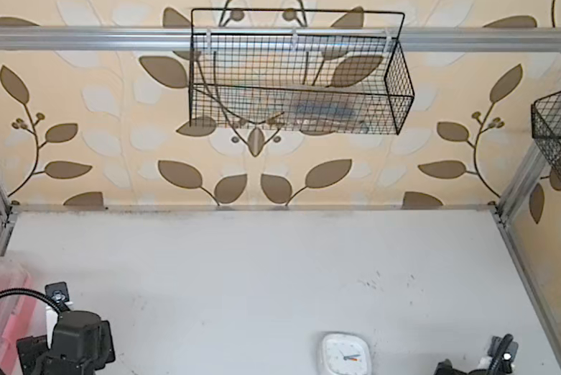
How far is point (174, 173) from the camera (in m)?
1.196
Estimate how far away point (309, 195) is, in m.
1.234
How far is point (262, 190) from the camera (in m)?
1.238
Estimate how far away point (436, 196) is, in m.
1.241
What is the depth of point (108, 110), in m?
1.068
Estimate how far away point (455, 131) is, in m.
1.100
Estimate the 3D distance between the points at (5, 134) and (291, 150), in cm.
60.9
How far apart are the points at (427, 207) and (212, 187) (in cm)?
51.0
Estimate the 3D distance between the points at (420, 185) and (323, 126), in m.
0.435
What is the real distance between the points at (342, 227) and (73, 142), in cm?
62.2
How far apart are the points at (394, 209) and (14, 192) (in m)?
0.901
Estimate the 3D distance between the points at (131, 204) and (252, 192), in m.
0.290
